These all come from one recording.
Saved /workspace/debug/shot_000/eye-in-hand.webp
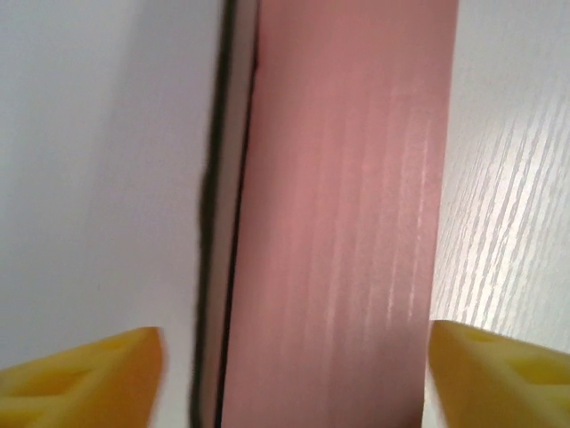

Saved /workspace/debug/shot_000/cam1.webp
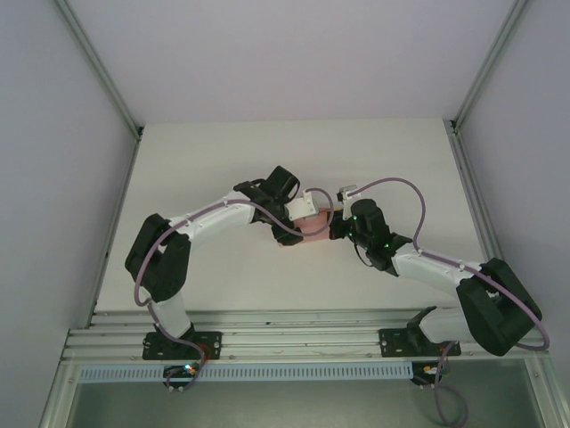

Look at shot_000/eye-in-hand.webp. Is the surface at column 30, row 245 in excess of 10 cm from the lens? Yes.
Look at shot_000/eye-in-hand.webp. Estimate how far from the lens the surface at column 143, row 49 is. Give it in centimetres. 17.4
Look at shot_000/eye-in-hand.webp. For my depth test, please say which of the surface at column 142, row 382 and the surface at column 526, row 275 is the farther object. surface at column 526, row 275
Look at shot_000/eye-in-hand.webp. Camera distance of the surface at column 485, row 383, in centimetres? 6.7
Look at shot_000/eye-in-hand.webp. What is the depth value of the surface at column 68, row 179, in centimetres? 17.9
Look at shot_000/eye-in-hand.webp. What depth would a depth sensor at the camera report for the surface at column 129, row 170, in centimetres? 17.6
